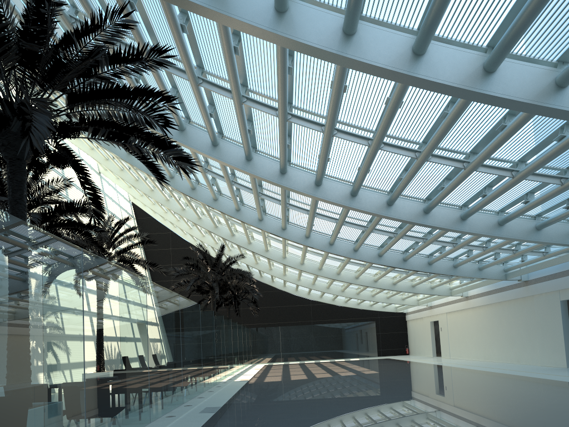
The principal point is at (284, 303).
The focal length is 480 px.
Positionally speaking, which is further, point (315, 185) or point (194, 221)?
point (194, 221)

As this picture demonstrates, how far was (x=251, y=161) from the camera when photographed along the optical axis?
41.1 ft

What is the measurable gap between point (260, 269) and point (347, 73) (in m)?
23.5

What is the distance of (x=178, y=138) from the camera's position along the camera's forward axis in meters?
12.6

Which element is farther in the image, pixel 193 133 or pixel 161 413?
pixel 193 133

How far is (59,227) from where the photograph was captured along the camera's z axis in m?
12.7

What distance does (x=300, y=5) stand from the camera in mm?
6440

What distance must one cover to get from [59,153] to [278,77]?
12.2 feet

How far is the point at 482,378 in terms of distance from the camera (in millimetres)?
14605

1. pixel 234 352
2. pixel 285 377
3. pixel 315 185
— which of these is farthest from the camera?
pixel 234 352

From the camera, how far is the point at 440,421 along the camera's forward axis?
300 inches

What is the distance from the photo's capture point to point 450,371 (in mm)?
18033

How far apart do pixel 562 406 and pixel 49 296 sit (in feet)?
27.1

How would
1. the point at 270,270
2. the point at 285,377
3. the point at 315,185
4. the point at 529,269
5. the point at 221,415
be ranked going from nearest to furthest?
the point at 221,415 < the point at 315,185 < the point at 529,269 < the point at 285,377 < the point at 270,270

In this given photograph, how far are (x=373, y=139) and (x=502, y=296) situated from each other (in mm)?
13930

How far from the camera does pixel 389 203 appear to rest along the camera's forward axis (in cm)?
1230

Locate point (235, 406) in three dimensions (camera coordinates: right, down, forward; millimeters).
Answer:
(-1121, 2334, 11045)

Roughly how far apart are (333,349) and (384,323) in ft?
15.4

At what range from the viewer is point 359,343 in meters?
35.6

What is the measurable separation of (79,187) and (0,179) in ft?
51.0

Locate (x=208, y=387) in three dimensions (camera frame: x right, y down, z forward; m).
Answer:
(-2.42, 2.66, 15.35)

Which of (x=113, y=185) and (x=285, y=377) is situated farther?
(x=113, y=185)

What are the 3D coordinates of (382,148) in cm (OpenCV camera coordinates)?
(192, -305, 953)
